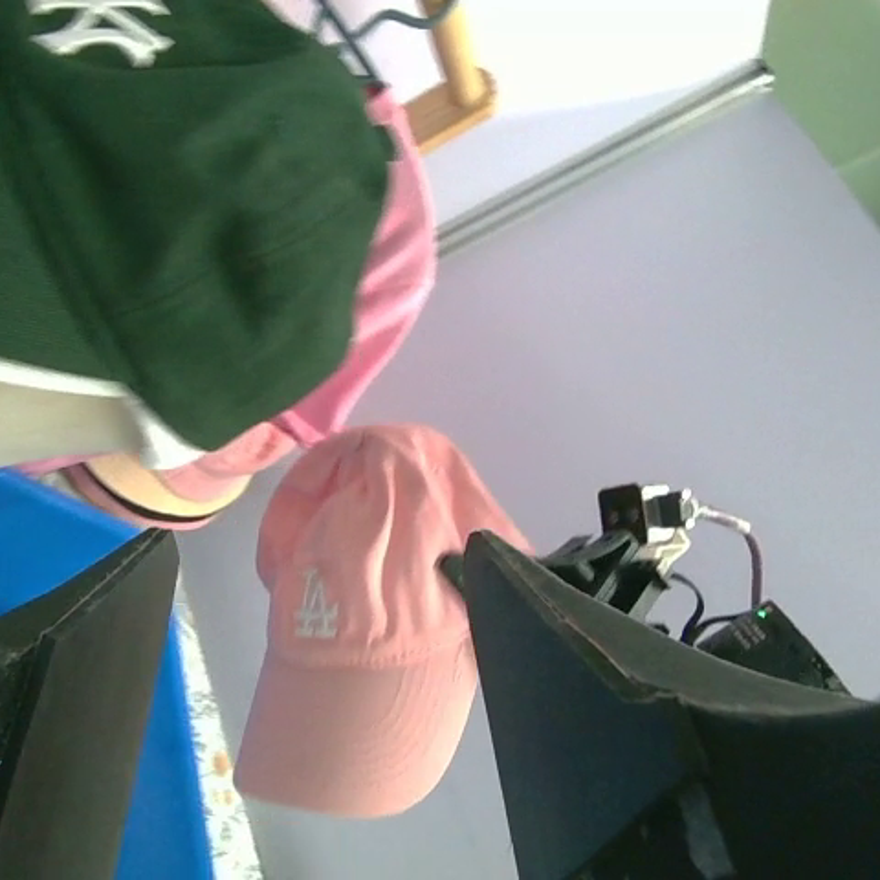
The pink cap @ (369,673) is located 25.9cm from the end effector's fingertips.
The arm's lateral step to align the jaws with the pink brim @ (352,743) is 1.4cm right.
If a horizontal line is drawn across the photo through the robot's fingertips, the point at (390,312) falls above it.
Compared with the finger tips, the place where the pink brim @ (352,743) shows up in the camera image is lower.
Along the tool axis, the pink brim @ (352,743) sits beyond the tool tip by 4.0cm.
